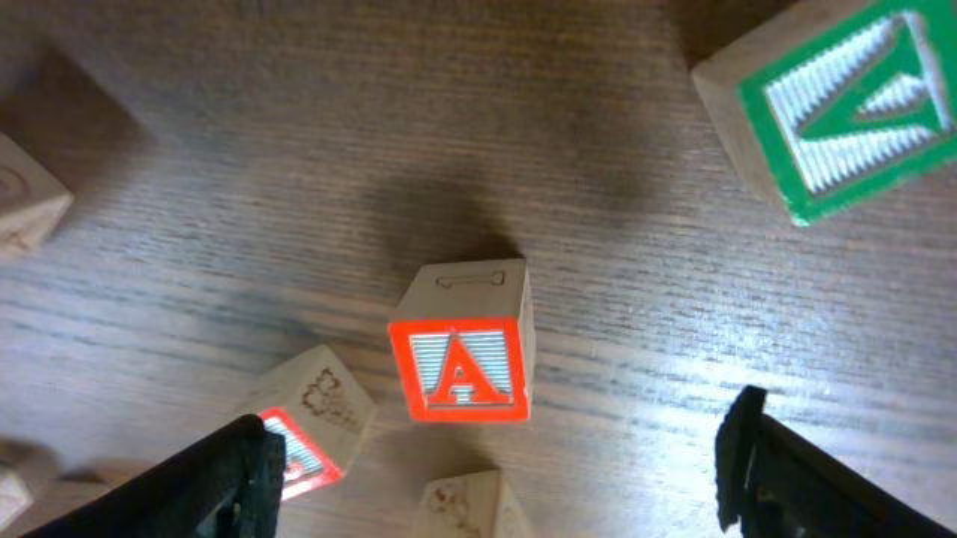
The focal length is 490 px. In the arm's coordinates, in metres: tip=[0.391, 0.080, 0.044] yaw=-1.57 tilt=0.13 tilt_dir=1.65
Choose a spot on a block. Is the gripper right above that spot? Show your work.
Block: pixel (464, 320)
Spot straight below the gripper: (485, 380)
Offset right in the picture ≈ -0.005 m
Offset up in the picture ≈ 0.016 m
Picture right, in the arm's axes = (cos(yaw), sin(yaw)) = (cos(-1.57), sin(-1.57)) = (0.001, -1.000)
Picture up, in the arm's axes = (-sin(yaw), cos(yaw)) = (1.000, 0.001)
Move = offset right * picture right + offset up * picture up = -0.005 * (0.001, -1.000) + 0.016 * (1.000, 0.001) = (0.016, 0.005) m
Goal = tip + move = (0.391, 0.080) + (0.016, 0.005) = (0.407, 0.085) m
Length of the move = sqrt(0.016^2 + 0.005^2) = 0.017 m
Lined up (within 0.02 m)? 0.017 < 0.02, so yes
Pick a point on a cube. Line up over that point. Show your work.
Cube: pixel (310, 401)
Spot straight below the gripper: (485, 380)
Offset right in the picture ≈ -0.051 m
Offset up in the picture ≈ -0.022 m
Picture right, in the arm's axes = (cos(yaw), sin(yaw)) = (cos(-1.57), sin(-1.57)) = (0.001, -1.000)
Picture up, in the arm's axes = (-sin(yaw), cos(yaw)) = (1.000, 0.001)
Move = offset right * picture right + offset up * picture up = -0.051 * (0.001, -1.000) + (-0.022) * (1.000, 0.001) = (-0.022, 0.051) m
Goal = tip + move = (0.391, 0.080) + (-0.022, 0.051) = (0.369, 0.131) m
Length of the move = sqrt((-0.022)^2 + 0.051^2) = 0.056 m
Already lined up (within 0.02 m)? 0.056 >= 0.02, so no
